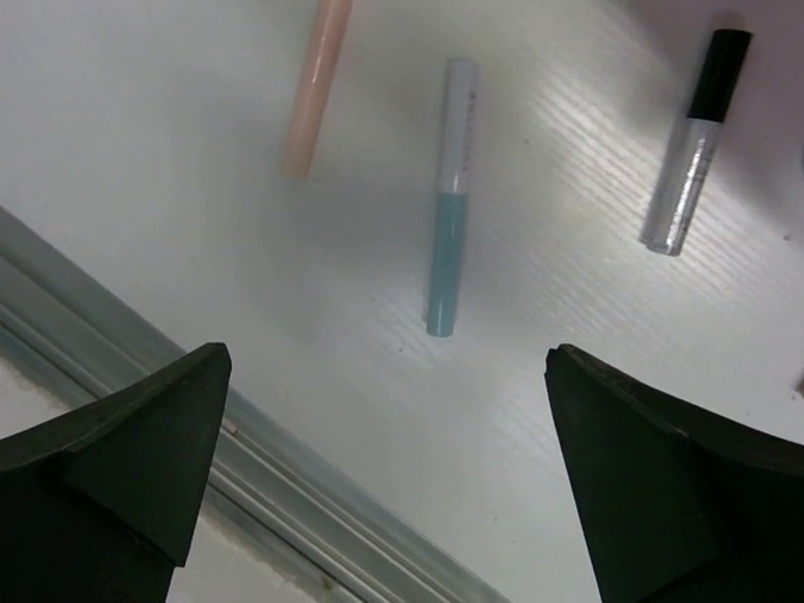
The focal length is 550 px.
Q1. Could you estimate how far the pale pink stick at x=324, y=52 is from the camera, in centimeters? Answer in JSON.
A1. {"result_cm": 23.9}

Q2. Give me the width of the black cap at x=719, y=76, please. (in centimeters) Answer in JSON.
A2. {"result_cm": 1.3}

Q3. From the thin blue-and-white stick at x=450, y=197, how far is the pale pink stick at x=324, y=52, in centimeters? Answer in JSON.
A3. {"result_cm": 8.4}

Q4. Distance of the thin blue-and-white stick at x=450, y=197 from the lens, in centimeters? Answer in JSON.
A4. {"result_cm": 24.7}

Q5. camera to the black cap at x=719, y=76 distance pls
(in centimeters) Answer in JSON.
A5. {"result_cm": 21.1}

